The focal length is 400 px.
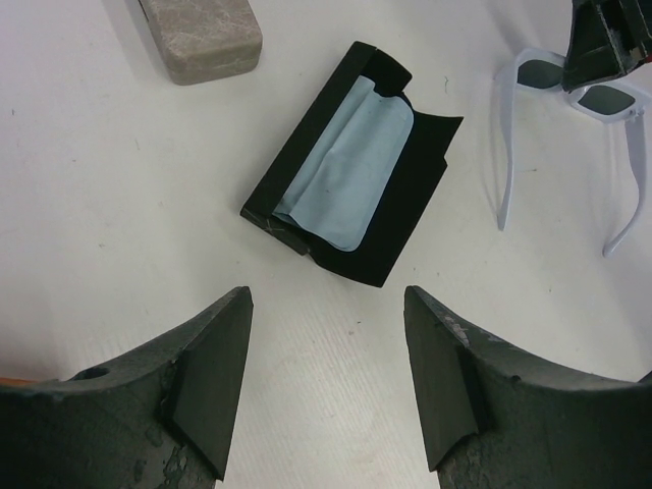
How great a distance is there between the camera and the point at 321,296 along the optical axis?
27.6cm

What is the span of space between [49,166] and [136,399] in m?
0.245

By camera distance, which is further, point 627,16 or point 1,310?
point 627,16

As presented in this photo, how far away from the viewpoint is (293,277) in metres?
0.273

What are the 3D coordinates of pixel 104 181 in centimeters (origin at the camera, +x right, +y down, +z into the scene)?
(-14.5, -3.9, 25.1)

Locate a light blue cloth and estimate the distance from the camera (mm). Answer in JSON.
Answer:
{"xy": [346, 168], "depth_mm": 293}

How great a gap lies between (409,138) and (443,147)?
1.34 inches

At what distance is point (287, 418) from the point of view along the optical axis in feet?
0.830

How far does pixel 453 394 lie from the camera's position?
88 millimetres

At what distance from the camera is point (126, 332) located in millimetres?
237

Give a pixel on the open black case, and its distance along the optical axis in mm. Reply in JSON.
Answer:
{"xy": [408, 214], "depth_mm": 277}

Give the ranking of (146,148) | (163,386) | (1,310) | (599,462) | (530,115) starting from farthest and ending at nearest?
(530,115) > (146,148) > (1,310) > (163,386) > (599,462)

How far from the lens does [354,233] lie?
28.1 centimetres

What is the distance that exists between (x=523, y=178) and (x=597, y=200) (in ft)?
0.281

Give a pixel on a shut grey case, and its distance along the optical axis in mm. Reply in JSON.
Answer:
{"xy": [199, 35], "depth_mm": 255}

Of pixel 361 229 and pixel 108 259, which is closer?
pixel 108 259

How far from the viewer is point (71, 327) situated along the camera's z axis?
0.752ft

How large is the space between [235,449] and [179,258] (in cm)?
12.3

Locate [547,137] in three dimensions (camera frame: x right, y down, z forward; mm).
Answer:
(202, -100, 370)

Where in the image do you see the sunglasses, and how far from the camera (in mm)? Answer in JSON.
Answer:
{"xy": [506, 143], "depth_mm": 354}

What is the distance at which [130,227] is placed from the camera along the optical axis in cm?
25.0
